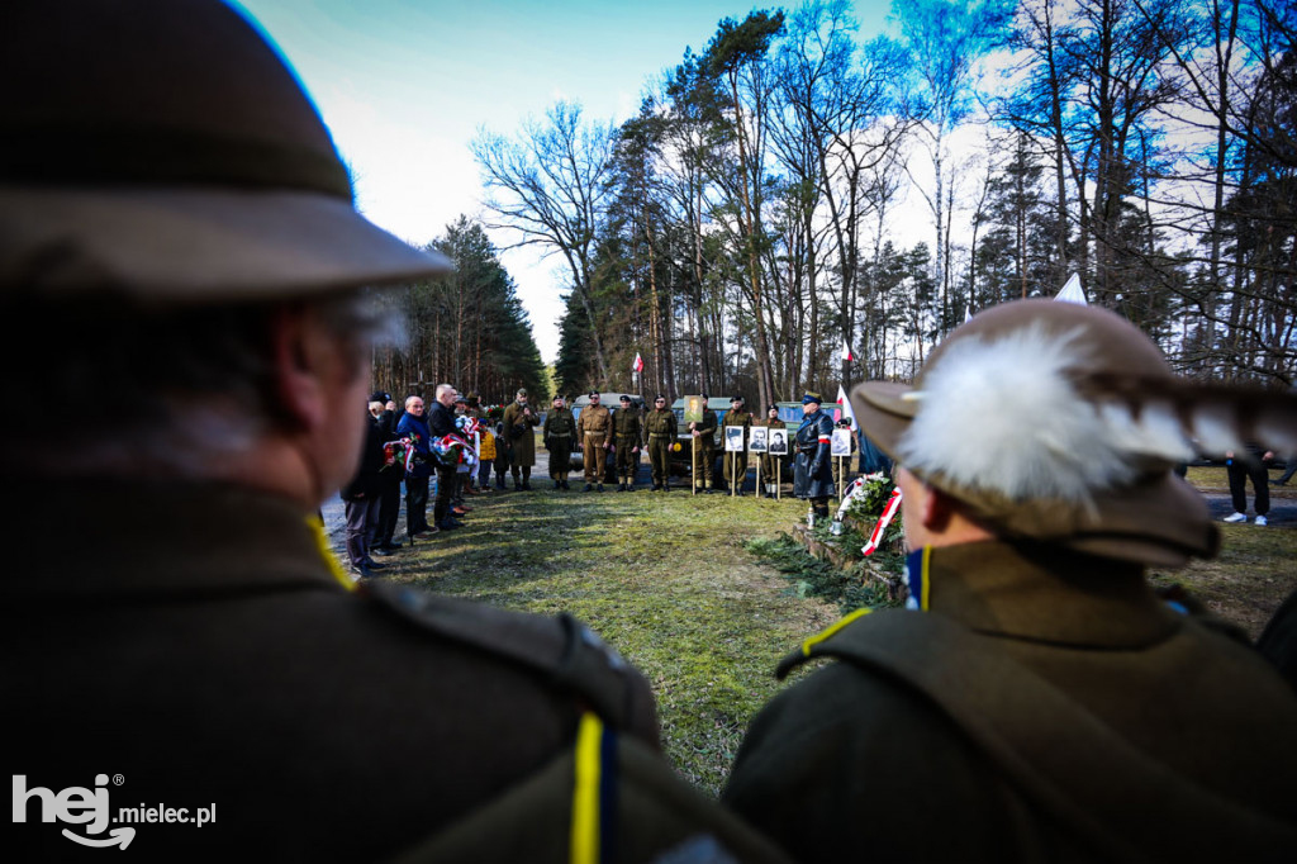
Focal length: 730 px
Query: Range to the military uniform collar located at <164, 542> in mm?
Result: 381 mm.
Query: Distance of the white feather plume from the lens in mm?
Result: 592 mm.
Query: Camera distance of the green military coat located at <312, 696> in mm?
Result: 381 mm.
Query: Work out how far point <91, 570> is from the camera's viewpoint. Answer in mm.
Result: 364 mm.
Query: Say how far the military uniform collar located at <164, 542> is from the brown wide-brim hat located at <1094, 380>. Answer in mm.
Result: 649 mm.
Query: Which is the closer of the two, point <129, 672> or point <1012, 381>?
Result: Point <129, 672>.
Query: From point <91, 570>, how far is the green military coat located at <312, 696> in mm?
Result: 124 mm.
